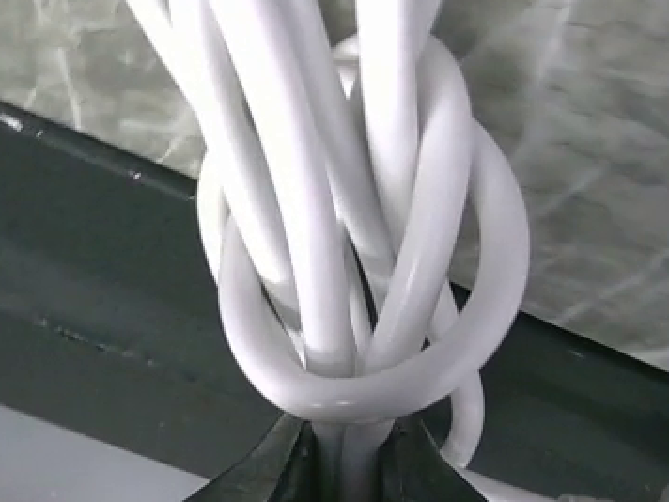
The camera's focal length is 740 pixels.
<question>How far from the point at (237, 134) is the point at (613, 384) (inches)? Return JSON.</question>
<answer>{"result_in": 4}</answer>
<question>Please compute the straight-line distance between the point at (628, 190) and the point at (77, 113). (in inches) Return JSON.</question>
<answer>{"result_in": 4}</answer>
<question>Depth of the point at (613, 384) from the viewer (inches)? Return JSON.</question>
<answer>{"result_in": 7}</answer>
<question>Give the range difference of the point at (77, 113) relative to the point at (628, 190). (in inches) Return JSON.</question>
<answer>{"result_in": 1}</answer>
